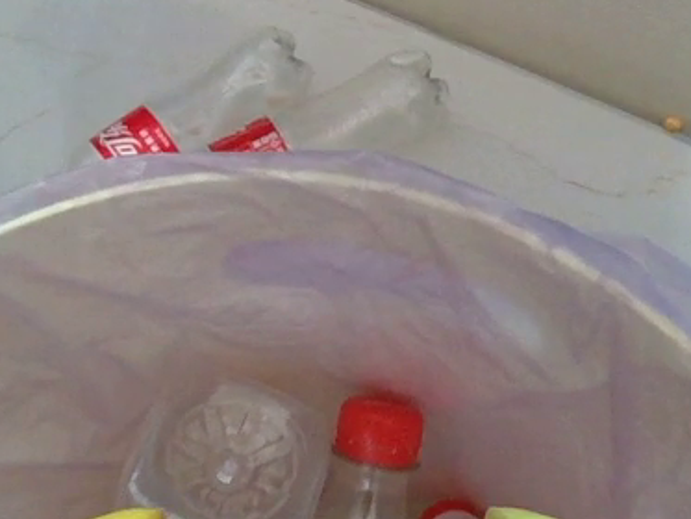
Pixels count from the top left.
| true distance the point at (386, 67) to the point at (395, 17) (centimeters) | 10.9 |
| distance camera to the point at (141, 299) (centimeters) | 20.6 |
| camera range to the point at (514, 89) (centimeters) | 54.9 |
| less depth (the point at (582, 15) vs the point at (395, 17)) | point at (582, 15) |
